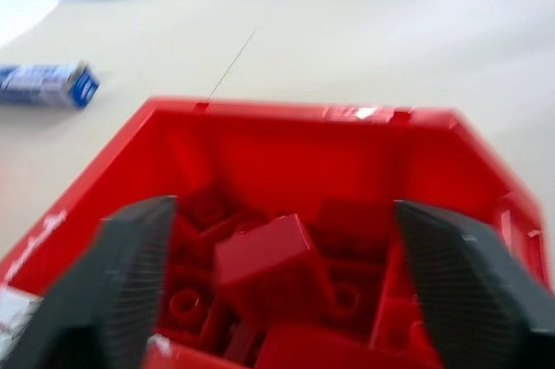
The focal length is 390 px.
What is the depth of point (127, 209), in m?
0.094
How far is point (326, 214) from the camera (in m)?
0.188
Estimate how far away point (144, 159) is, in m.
0.199
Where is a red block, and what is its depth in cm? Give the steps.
Location: (264, 250)
Endpoints: (217, 295), (320, 257)
Apparent size = √((320 - 217)² + (295 - 257)²) = 110 px
True size ≈ 4.3 cm
Distance from the camera = focal length × true size / apparent size = 390 × 4.3 / 110 = 15.2 cm
